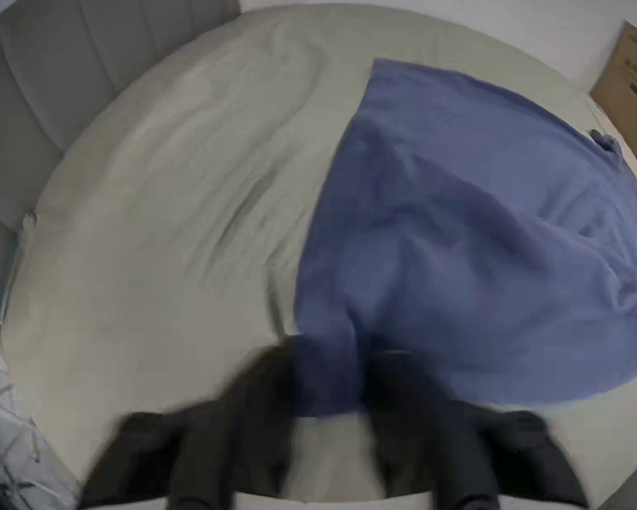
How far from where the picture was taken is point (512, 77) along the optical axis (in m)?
0.246

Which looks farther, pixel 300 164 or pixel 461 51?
pixel 461 51

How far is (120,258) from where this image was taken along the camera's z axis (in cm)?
14.3

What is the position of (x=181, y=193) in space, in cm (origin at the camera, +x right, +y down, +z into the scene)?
(-10.6, -4.6, 16.1)

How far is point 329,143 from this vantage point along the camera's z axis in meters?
0.170

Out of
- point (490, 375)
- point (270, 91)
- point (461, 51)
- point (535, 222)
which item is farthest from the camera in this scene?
point (461, 51)

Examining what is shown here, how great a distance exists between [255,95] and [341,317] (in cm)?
23.1

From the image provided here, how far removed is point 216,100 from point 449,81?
282 mm

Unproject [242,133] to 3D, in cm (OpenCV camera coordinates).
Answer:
(-6.8, -10.5, 18.2)

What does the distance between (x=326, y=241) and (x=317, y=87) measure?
176 millimetres

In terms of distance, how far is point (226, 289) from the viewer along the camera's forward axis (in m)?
0.130

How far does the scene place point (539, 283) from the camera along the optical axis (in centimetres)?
11.3

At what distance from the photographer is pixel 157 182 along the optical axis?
169 millimetres

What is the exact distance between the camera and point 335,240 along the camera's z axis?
0.143m

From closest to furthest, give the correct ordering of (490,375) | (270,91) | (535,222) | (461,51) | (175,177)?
(490,375) → (535,222) → (175,177) → (270,91) → (461,51)

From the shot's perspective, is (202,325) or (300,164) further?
(300,164)

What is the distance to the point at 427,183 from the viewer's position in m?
0.149

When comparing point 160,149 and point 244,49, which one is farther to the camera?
point 244,49

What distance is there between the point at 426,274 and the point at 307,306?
71mm

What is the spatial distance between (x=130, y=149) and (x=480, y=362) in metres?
0.364

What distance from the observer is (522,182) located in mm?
148

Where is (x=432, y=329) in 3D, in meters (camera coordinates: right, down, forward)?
(0.063, 0.042, 0.118)

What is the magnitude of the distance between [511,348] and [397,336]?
76 mm
